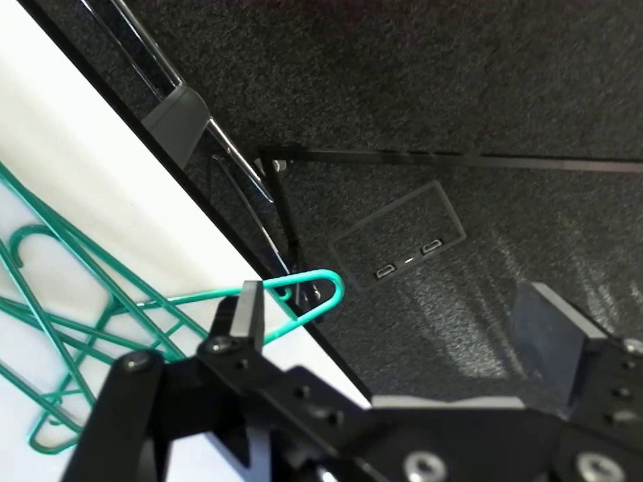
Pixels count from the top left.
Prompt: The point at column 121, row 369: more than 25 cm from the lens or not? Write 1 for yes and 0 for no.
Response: 0

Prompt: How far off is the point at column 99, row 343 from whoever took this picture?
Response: Maybe 46.0 cm.

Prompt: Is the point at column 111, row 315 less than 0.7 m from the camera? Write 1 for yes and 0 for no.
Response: 1

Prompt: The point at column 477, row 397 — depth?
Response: 169.9 cm or so.

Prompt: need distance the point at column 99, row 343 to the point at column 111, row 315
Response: Around 3.9 cm.

